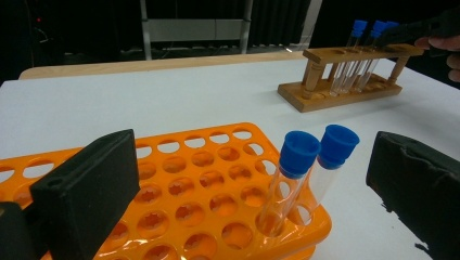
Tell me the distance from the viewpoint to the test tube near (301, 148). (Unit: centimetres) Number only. 11
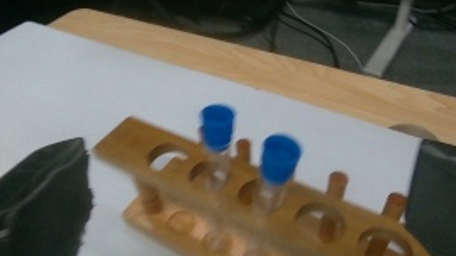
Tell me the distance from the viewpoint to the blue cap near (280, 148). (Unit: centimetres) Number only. 15
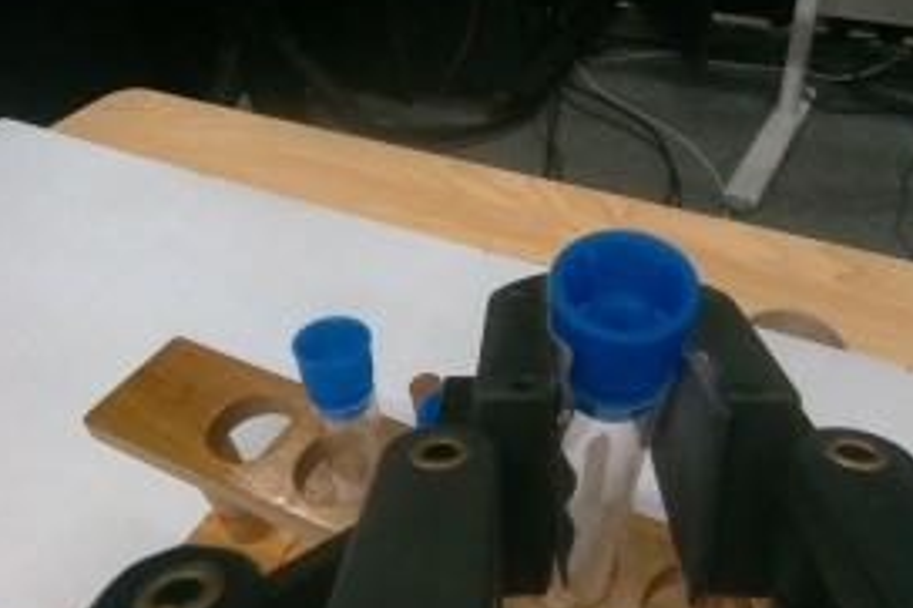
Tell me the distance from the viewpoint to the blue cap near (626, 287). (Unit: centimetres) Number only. 8
